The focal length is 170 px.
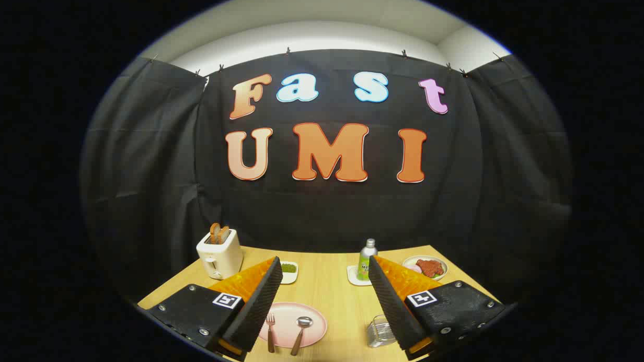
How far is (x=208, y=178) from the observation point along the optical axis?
85.6 cm

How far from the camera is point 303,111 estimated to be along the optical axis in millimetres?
764

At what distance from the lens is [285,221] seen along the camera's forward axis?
829 millimetres

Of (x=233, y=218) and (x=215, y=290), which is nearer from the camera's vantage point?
(x=215, y=290)

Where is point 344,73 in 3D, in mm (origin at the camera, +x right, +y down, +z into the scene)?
(114, -647, 725)

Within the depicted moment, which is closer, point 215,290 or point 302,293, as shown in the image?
point 215,290

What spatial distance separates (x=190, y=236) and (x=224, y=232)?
561 mm

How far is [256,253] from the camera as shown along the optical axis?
2.267ft

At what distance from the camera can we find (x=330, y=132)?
2.501ft

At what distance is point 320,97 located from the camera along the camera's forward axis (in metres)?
0.750

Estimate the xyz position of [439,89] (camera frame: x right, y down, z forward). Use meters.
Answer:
(0.676, -0.634, 0.678)

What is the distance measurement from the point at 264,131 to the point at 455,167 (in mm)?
1020

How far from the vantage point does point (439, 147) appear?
720mm

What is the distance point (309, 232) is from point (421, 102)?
0.979 meters

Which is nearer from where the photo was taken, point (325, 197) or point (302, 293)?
point (302, 293)

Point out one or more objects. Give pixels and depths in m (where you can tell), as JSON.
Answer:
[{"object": "table", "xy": [327, 278], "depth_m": 0.526}, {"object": "small dish", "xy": [288, 271], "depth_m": 0.543}, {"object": "pink plate", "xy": [316, 328]}, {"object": "toaster", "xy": [219, 252], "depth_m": 0.428}, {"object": "wire cutlery holder", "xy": [380, 331]}, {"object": "bottle", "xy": [365, 259], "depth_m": 0.475}]

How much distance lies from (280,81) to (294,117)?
286 mm

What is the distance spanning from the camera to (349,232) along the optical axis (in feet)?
2.629
